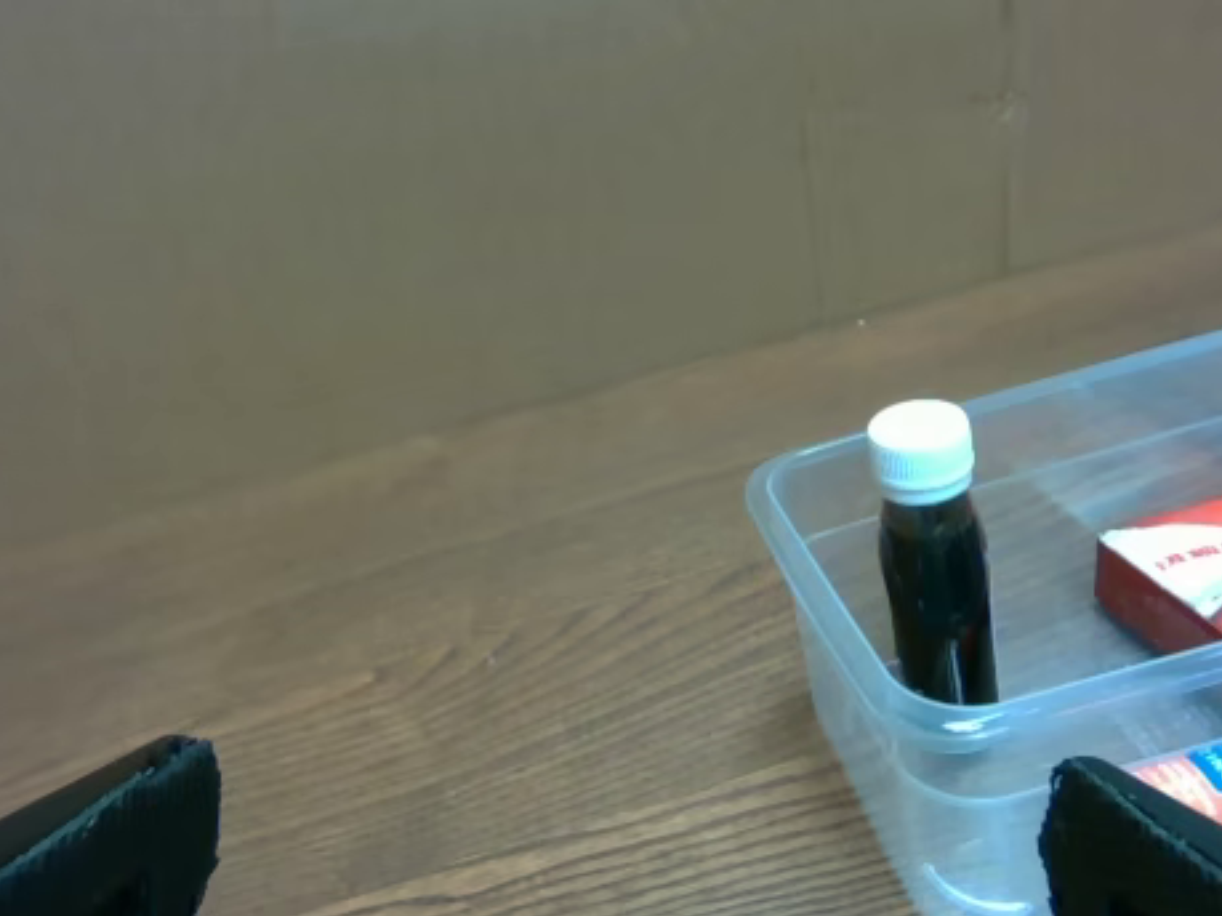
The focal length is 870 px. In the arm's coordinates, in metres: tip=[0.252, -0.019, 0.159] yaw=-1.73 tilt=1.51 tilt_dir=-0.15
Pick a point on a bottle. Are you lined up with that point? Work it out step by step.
Bottle: at (938, 563)
Where the gripper would land if lowered vertically: below the image
Gap right in the image ≈ 0.077 m
Gap up in the image ≈ 0.148 m
Image right, in the arm's axes = (cos(yaw), sin(yaw)) = (cos(-1.73), sin(-1.73)) = (-0.159, -0.987)
Image up, in the arm's axes = (-sin(yaw), cos(yaw)) = (0.987, -0.159)
Move = gap right · image right + gap up · image up = 0.077 · (-0.159, -0.987) + 0.148 · (0.987, -0.159) = (0.134, -0.100) m
Goal = tip + move = (0.252, -0.019) + (0.134, -0.100) = (0.386, -0.119) m
Length of the move = √(0.134² + (-0.100)²) = 0.167 m
Lined up (within 0.02 m)? 0.167 ≥ 0.02, so no
